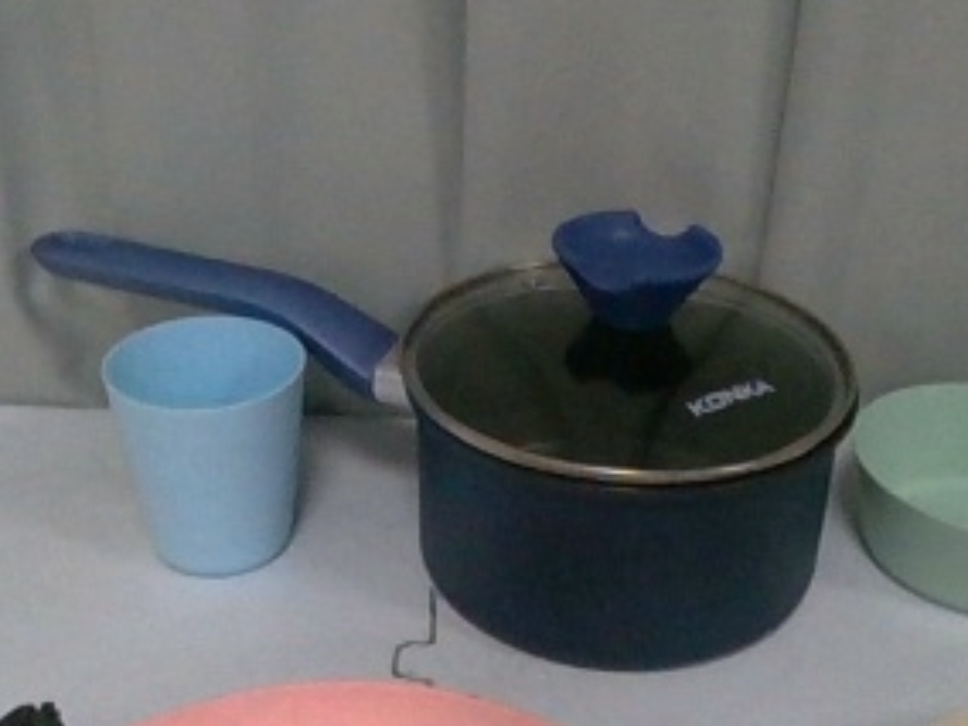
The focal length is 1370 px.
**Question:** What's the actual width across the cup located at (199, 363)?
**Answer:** Something like 6.5 centimeters.

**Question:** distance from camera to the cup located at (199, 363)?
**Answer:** Looks like 55.4 centimeters.

